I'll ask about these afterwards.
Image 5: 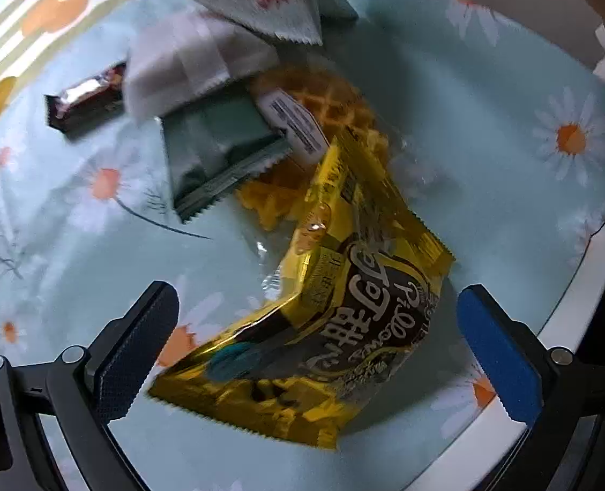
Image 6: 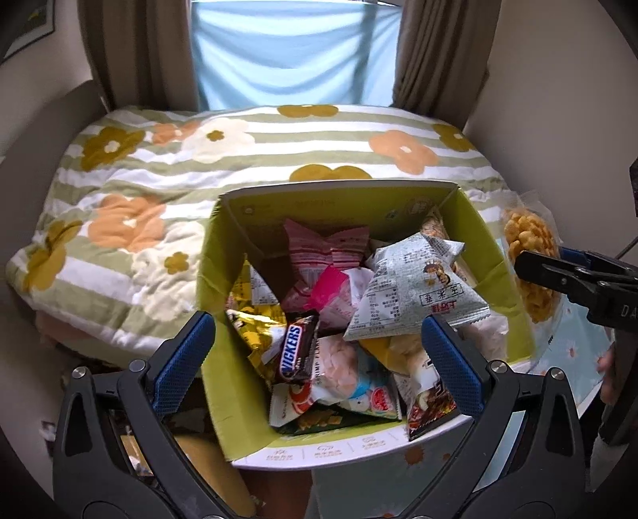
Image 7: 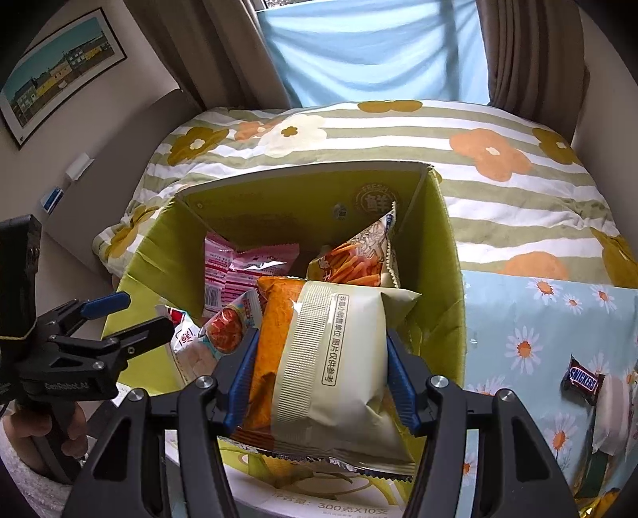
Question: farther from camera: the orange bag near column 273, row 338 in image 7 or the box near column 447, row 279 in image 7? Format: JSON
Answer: {"estimate": "box"}

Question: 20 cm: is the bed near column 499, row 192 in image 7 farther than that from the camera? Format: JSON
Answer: {"estimate": true}

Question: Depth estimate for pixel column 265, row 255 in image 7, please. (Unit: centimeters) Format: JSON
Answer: {"estimate_cm": 24.1}

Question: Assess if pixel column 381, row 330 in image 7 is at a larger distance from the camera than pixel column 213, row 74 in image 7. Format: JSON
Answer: {"estimate": false}

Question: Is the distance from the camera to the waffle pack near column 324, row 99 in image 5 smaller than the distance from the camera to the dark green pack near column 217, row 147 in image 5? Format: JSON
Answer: {"estimate": false}

